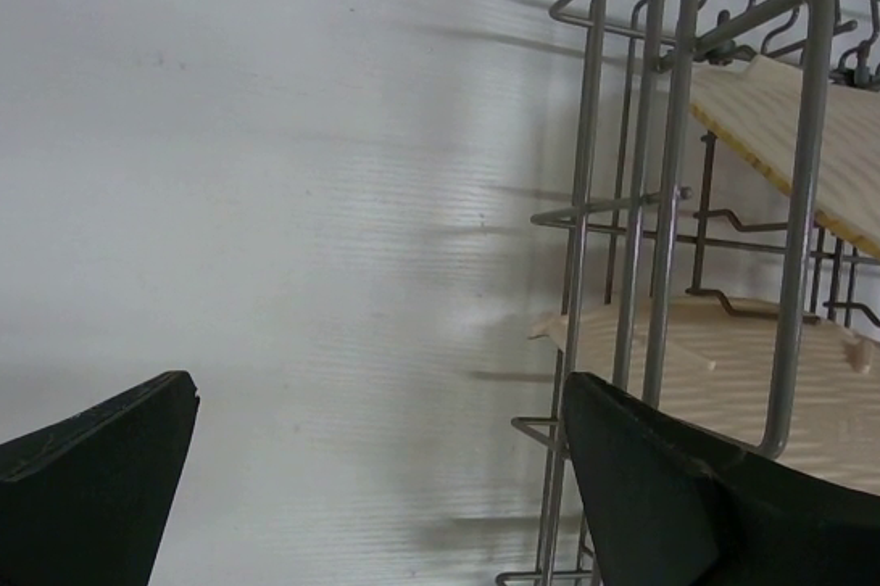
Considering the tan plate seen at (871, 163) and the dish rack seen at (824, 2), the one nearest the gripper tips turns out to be the dish rack.
